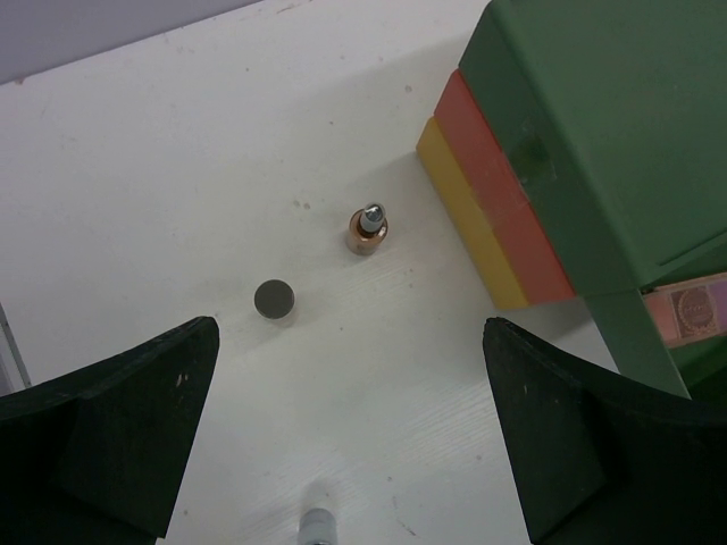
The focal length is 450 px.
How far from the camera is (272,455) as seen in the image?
0.423m

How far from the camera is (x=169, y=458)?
115mm

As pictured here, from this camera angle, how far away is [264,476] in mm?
420

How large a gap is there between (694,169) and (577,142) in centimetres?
7.8

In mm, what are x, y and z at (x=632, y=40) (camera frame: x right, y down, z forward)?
(169, -151, 278)

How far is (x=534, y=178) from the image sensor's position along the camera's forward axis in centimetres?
30.5

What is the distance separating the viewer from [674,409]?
70 millimetres

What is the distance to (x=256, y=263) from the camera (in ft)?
1.475

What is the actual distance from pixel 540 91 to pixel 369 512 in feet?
1.269

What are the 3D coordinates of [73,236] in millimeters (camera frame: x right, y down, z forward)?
(-291, -41, 436)

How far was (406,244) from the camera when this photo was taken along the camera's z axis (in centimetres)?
46.9

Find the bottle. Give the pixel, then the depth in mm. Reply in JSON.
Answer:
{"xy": [316, 528], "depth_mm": 378}

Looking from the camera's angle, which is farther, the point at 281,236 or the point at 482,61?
the point at 281,236

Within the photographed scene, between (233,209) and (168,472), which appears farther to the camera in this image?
(233,209)

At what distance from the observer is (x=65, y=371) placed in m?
0.416

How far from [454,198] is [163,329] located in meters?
0.315

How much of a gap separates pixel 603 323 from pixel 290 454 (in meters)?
0.300

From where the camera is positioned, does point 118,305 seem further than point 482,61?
Yes
